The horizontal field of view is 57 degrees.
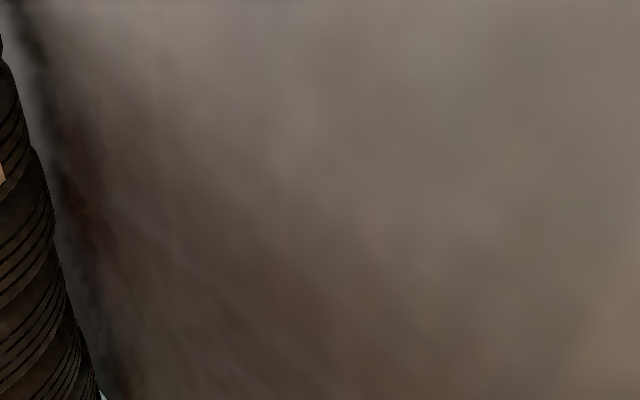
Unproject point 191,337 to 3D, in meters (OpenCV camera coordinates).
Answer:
(-0.248, 0.265, 1.143)

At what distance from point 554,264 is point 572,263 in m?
0.016

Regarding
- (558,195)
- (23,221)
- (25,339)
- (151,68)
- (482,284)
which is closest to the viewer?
(558,195)

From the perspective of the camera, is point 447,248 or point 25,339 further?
point 25,339

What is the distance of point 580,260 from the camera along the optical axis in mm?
456

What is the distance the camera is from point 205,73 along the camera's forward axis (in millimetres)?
733

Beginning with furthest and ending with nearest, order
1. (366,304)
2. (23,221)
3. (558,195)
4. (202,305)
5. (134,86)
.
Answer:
(23,221) → (202,305) → (134,86) → (366,304) → (558,195)

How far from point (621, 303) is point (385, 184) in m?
0.230

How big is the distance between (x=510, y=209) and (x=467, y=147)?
0.062 metres

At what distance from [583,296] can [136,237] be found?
0.876m

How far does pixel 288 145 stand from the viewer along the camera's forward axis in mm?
669

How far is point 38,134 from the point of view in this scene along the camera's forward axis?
1.329 m

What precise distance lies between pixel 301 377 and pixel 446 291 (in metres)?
0.375

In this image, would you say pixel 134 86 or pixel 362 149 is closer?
pixel 362 149

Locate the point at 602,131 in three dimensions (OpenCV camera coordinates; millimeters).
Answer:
(192, -47, 404)

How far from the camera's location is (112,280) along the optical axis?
1.368 m

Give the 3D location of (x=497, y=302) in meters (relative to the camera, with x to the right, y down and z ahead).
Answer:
(0.160, 0.093, 0.536)

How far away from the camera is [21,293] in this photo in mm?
1230

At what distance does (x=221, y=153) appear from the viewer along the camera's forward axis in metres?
0.782

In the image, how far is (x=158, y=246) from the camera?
42.40 inches

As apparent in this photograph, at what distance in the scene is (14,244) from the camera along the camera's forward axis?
44.86 inches

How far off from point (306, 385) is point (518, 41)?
61.6 cm

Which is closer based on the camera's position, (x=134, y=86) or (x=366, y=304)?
(x=366, y=304)
